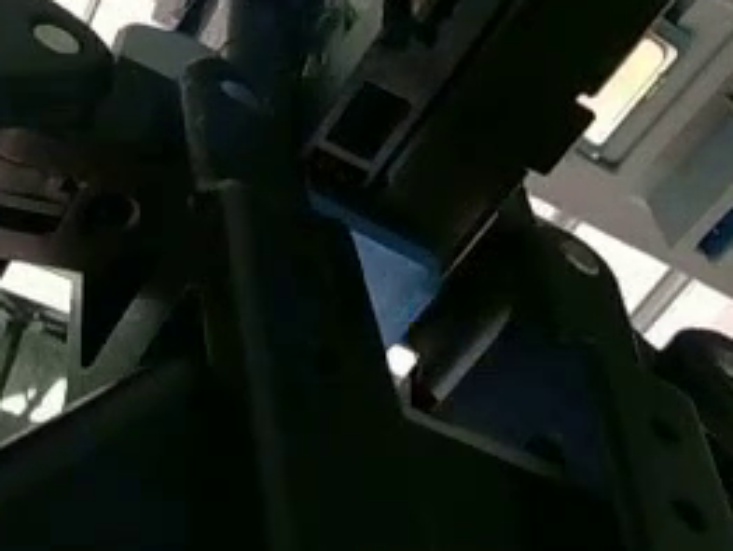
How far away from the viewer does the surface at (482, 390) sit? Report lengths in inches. About 4.8in.
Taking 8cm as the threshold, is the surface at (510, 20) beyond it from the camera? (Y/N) Y.
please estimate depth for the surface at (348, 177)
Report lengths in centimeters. About 11.7cm.
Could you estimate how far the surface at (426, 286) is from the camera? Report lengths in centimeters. About 12.2cm.
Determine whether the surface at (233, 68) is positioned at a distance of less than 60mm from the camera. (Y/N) N.
